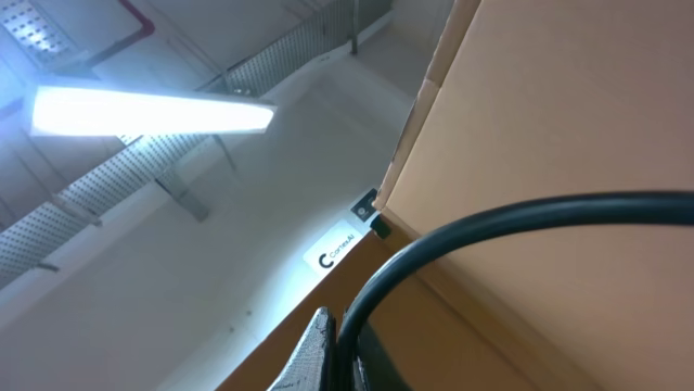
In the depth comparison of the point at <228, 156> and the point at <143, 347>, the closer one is the point at <143, 347>.
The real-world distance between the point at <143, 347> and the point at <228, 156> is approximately 1.3 m.
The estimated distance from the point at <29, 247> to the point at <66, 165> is 0.4 m.
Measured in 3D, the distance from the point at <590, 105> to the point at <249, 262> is 2.1 m.
